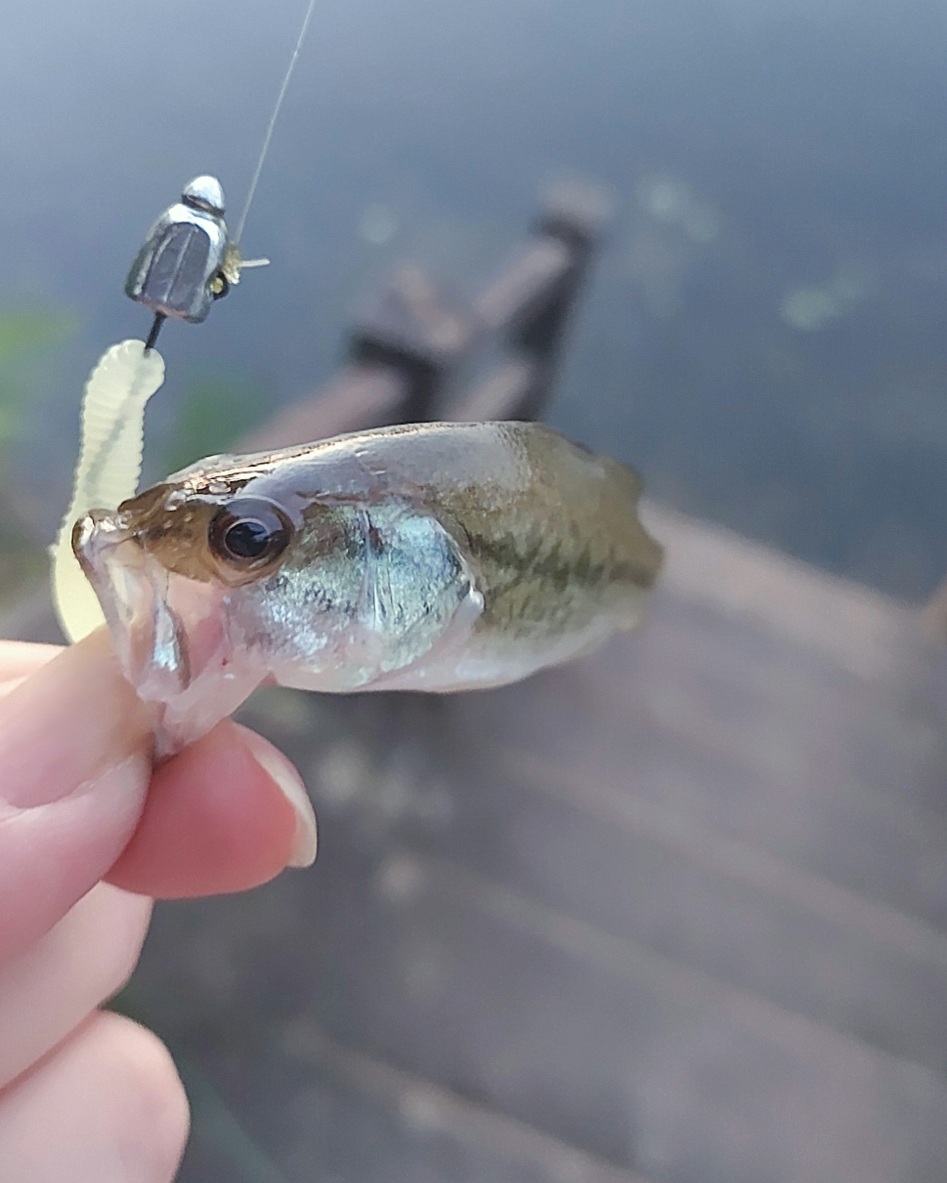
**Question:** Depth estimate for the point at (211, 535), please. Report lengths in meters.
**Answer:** ~0.109 m.

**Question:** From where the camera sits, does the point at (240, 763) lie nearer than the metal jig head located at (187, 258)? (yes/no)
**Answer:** No.

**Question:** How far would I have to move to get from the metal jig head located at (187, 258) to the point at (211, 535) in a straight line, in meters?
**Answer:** ~0.024 m.

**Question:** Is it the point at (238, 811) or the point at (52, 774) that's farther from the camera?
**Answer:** The point at (238, 811).

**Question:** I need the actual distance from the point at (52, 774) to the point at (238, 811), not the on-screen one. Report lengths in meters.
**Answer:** ~0.029 m.

